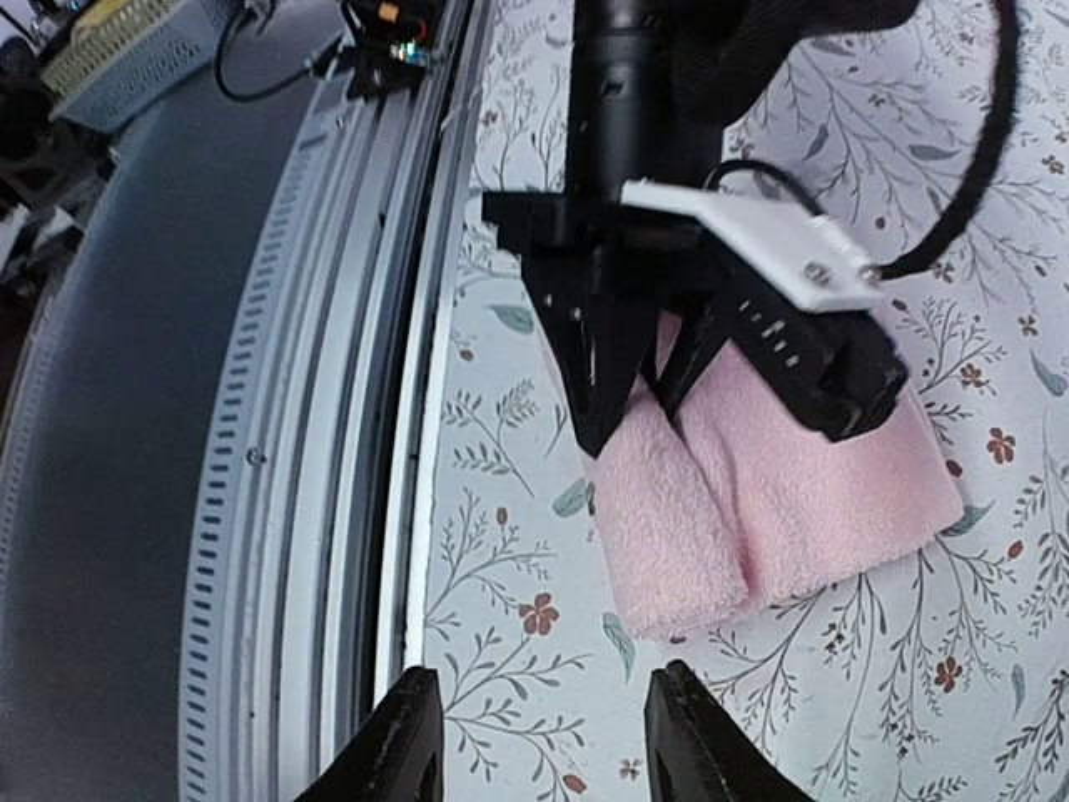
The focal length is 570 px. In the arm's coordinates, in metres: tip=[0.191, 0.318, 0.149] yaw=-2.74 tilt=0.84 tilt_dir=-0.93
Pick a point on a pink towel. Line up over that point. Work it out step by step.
Pink towel: pixel (732, 513)
Where the gripper would land: (632, 637)
Error right in the picture ≈ 0.045 m
Error up in the picture ≈ 0.047 m
Picture right, in the arm's axes = (cos(yaw), sin(yaw)) = (cos(-2.74), sin(-2.74)) = (-0.920, -0.391)
Picture up, in the arm's axes = (-sin(yaw), cos(yaw)) = (0.391, -0.920)
Move = error right × picture right + error up × picture up = 0.045 × (-0.920, -0.391) + 0.047 × (0.391, -0.920) = (-0.023, -0.061) m
New position = tip + move = (0.191, 0.318) + (-0.023, -0.061) = (0.168, 0.257) m
Length of the move = √((-0.023)² + (-0.061)²) = 0.065 m
Already lined up (within 0.02 m)? 0.065 ≥ 0.02, so no
